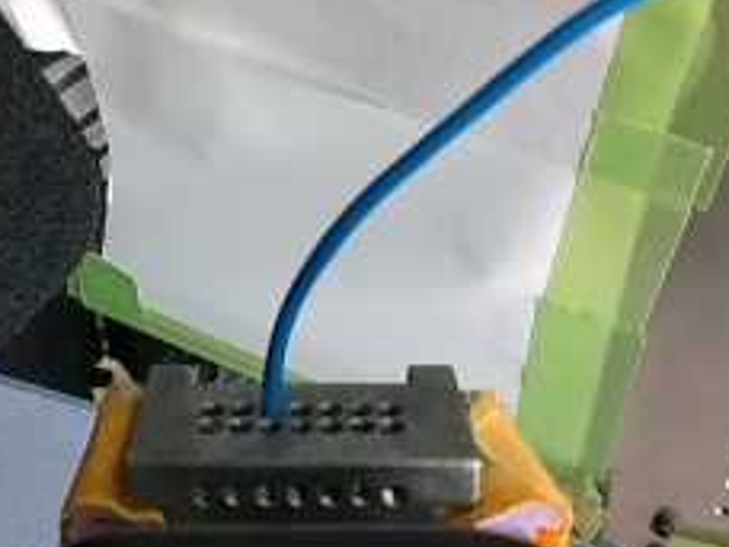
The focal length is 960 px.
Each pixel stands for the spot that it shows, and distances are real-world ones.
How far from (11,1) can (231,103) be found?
0.138 meters

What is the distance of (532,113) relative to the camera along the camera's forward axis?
348 millimetres

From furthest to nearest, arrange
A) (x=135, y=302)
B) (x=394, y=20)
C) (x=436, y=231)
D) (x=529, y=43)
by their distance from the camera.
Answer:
(x=135, y=302), (x=436, y=231), (x=394, y=20), (x=529, y=43)

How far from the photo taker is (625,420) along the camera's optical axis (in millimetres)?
424

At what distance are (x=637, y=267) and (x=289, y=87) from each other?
0.159 meters

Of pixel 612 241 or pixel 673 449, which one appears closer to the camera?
pixel 612 241

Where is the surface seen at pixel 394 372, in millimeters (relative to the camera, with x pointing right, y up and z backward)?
(15, -50, -485)

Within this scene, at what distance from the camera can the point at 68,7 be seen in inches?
18.48

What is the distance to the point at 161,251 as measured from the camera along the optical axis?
0.536 meters

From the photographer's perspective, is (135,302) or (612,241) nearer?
(612,241)

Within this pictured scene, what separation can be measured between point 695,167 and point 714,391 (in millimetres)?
104

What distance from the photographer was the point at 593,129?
0.339 meters

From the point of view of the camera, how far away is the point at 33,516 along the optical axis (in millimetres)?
628

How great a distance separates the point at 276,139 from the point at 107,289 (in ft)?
0.661

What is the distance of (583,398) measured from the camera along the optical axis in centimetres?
42.8

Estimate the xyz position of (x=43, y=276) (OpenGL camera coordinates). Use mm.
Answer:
(-173, -2, -505)

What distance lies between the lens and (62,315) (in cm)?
87.4

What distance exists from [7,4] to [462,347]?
0.285 meters

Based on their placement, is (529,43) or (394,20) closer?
(529,43)

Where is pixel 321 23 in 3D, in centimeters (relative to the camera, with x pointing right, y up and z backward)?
(-1.7, 9.8, -37.9)

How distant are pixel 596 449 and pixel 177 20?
270 millimetres

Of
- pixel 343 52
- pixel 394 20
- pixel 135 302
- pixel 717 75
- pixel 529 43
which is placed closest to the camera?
pixel 717 75

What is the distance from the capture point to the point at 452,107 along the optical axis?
0.365 m
